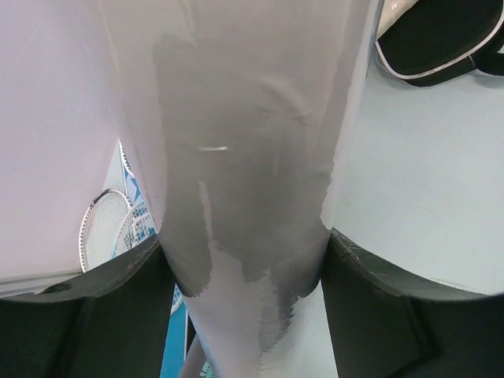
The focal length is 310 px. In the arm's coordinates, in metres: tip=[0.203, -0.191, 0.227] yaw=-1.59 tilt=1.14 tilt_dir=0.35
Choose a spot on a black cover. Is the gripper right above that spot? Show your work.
Black cover: at (438, 31)
Spot straight below the gripper: (384, 228)
Offset right in the image: about 0.067 m
Offset up in the image: about 0.178 m
Image right, in the arm's axes = (cos(yaw), sin(yaw)) = (cos(-1.59), sin(-1.59)) = (-0.019, -1.000)
Image up, in the arm's axes = (-sin(yaw), cos(yaw)) = (1.000, -0.019)
Move = offset right * image right + offset up * image up = 0.067 * (-0.019, -1.000) + 0.178 * (1.000, -0.019) = (0.177, -0.070) m
Goal = tip + move = (0.203, -0.191) + (0.177, -0.070) = (0.380, -0.261) m
Distance to move = sqrt(0.177^2 + (-0.070)^2) = 0.190 m
Lined up (within 0.02 m)? 0.190 >= 0.02, so no
